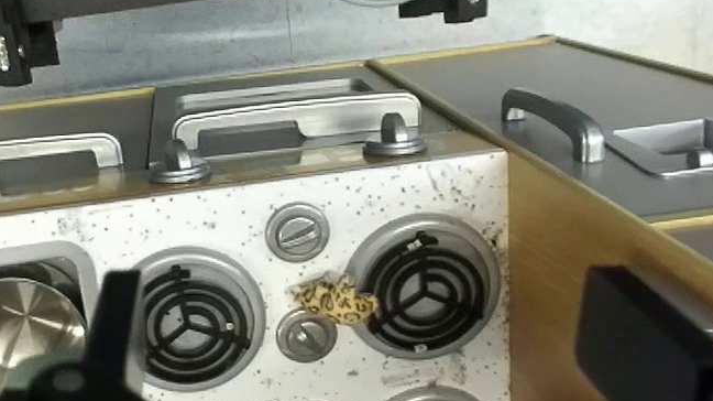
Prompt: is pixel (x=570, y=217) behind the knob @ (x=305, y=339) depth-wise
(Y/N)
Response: N

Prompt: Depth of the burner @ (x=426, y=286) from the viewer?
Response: 69.9 centimetres

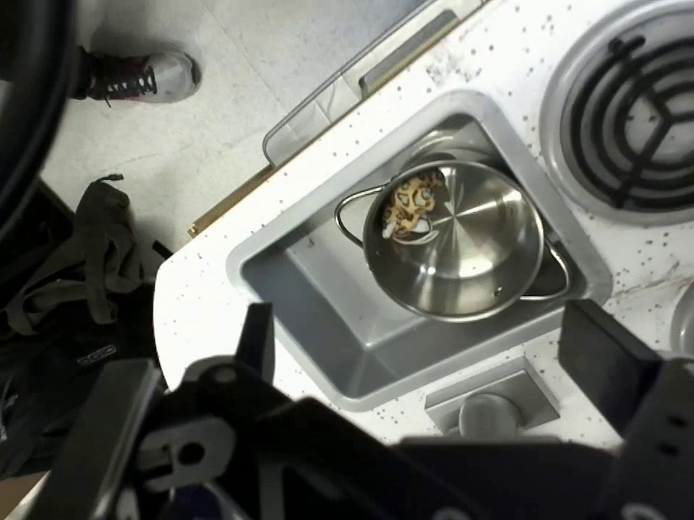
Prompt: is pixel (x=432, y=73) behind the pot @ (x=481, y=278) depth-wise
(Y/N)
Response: N

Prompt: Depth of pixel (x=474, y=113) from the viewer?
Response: 34.5 centimetres

